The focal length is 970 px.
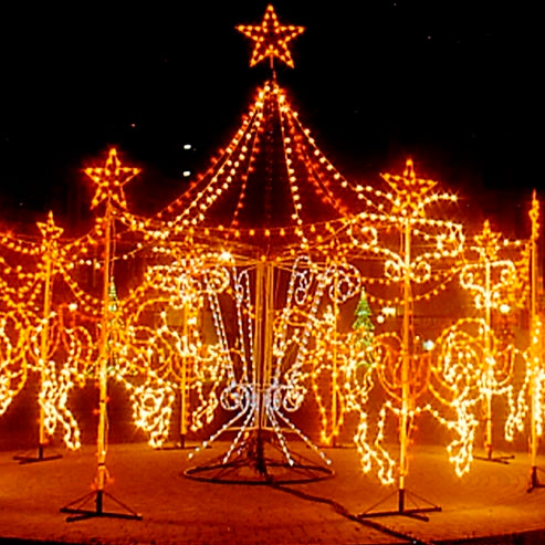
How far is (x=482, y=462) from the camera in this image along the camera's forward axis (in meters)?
14.1

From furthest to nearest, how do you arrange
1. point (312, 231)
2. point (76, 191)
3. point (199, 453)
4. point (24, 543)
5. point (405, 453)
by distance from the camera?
point (76, 191), point (199, 453), point (312, 231), point (405, 453), point (24, 543)

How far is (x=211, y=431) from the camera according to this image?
1995cm

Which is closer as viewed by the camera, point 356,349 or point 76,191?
point 356,349

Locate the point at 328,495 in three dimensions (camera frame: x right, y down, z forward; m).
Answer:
(0.64, 2.52, 10.95)

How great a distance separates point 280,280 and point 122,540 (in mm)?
6239

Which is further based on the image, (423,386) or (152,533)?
(423,386)

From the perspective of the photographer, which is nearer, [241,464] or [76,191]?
[241,464]

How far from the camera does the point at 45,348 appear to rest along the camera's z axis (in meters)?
13.4

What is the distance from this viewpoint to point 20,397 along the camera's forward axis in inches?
1208

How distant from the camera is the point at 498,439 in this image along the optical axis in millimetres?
18513

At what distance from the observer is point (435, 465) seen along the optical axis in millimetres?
13602

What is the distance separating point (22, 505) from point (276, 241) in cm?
441

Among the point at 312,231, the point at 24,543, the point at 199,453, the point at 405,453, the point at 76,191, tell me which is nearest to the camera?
the point at 24,543

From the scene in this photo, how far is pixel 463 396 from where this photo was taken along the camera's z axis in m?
12.1

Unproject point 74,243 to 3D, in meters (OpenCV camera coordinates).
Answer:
(-2.58, -0.38, 12.63)

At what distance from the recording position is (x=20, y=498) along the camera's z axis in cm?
1051

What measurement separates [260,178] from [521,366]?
37866 millimetres

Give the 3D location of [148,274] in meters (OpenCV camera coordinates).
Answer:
(-1.71, 0.03, 13.35)

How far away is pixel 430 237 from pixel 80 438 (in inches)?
354

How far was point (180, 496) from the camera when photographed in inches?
422

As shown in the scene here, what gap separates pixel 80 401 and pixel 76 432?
636 inches

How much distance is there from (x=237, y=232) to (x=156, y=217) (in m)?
1.01
